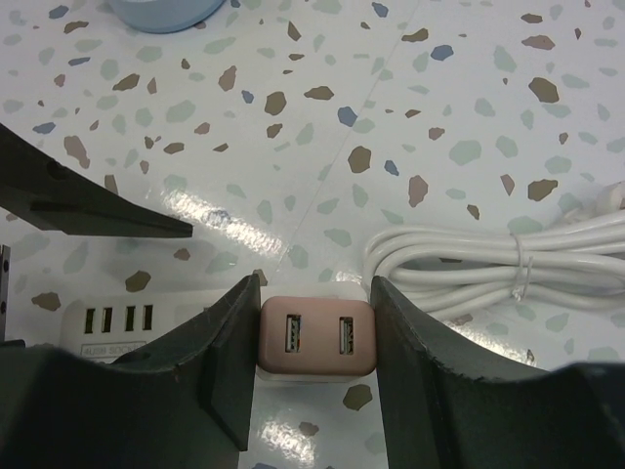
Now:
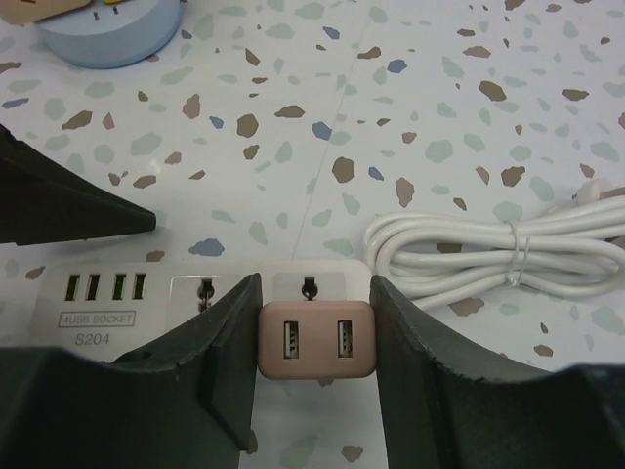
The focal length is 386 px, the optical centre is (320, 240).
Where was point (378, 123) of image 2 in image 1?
[406, 114]
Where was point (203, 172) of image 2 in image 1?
[226, 145]
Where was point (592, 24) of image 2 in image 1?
out of view
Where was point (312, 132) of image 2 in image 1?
[336, 116]
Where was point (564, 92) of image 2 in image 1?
out of view
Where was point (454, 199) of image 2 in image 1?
[468, 206]
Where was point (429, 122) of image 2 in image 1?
[462, 119]
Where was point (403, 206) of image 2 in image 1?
[412, 206]
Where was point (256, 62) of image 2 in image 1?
[297, 36]
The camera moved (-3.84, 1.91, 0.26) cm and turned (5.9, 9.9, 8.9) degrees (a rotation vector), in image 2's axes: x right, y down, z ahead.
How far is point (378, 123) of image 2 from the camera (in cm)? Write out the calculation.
Same point in image 1: (406, 114)
Lens distortion: small
Without the rotation = (406, 114) rotated by (-5.9, -9.9, -8.9) degrees = (320, 152)
Shift in x = 320 − 378 = -58 px
Pixels from centre = 320 − 320 = 0 px
Depth = (focal length × move right − pixels from centre × move ahead) / shift = (386 × (-3.84) − 0 × 0.26) / (-58) = (-1482.24 − 0) / (-58) = -1482.24 / (-58) = 25.6 cm
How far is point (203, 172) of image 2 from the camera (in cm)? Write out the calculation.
Same point in image 1: (226, 145)
Lens distortion: small
Without the rotation = (226, 145) rotated by (-5.9, -9.9, -8.9) degrees = (143, 203)
Shift in x = 143 − 203 = -60 px
Pixels from centre = 143 − 320 = -177 px
Depth = (focal length × move right − pixels from centre × move ahead) / shift = (386 × (-3.84) − (-177) × 0.26) / (-60) = (-1482.24 − (-46.02)) / (-60) = -1436.22 / (-60) = 23.9 cm
